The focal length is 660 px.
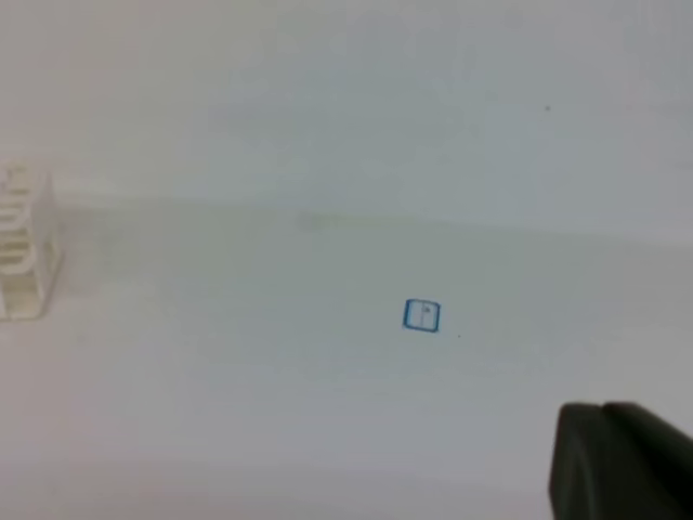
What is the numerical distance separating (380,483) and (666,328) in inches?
11.05

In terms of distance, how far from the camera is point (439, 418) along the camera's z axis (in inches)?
14.93

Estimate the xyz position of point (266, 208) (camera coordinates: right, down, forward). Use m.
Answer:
(-0.060, -0.063, 0.585)

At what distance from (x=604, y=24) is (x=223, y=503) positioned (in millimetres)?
458

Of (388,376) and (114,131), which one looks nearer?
(388,376)

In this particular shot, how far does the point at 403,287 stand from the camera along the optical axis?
1.623 ft

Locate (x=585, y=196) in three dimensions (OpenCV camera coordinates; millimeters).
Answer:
(226, -75, 597)

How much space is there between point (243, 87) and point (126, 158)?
0.391 ft

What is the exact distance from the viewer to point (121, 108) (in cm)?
54.6

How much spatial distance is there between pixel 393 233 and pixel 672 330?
22.7cm

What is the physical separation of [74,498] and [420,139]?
1.289 feet

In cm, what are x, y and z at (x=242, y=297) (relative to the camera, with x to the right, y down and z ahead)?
(-6.5, 1.3, 45.9)

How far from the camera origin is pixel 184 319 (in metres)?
0.430

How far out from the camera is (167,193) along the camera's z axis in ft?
1.885

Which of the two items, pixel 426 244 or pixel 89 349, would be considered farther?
pixel 426 244

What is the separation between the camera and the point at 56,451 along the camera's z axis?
324mm

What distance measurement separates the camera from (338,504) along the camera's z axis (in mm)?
318

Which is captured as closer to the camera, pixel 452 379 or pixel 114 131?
pixel 452 379

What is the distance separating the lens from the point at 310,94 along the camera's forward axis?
1.789 feet

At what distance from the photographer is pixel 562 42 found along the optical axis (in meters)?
0.529

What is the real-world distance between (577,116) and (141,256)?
376 millimetres
